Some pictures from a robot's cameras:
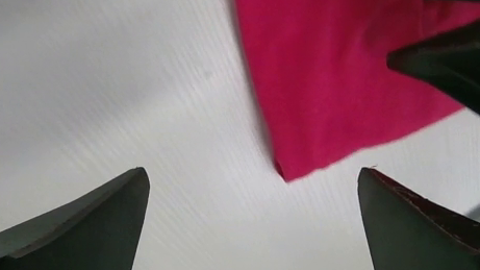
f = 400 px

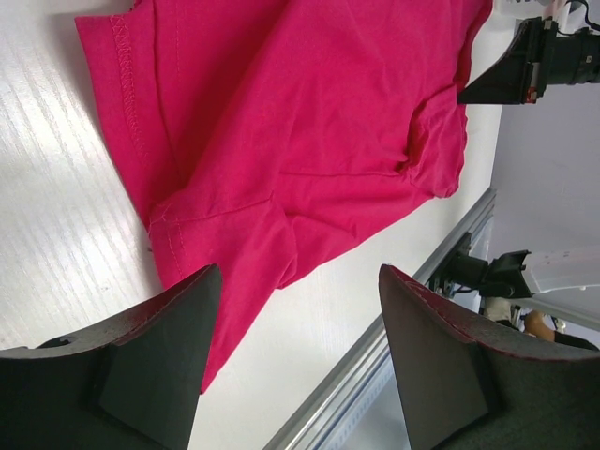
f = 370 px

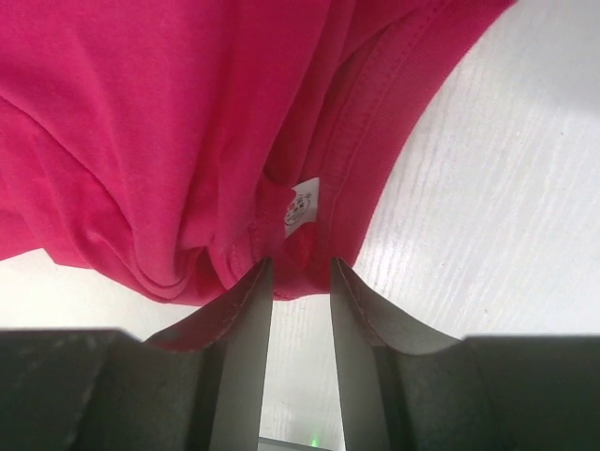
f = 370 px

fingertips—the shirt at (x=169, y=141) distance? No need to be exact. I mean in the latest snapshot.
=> Roughly 7 cm
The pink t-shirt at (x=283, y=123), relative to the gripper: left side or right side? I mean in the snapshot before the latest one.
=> Left
